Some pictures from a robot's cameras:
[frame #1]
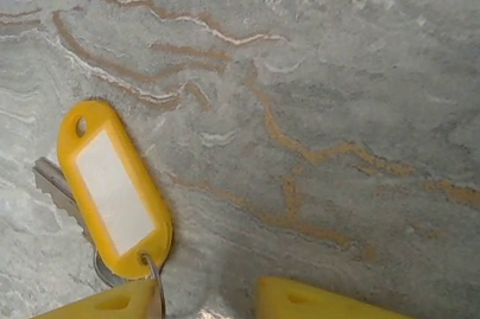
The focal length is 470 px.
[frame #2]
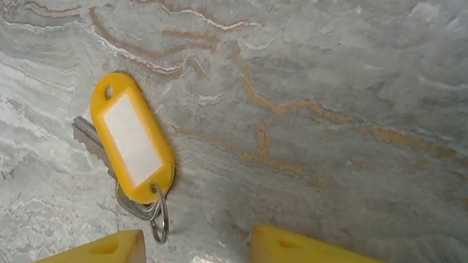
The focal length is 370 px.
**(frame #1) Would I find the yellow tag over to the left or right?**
Left.

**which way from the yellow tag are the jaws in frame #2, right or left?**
Right.

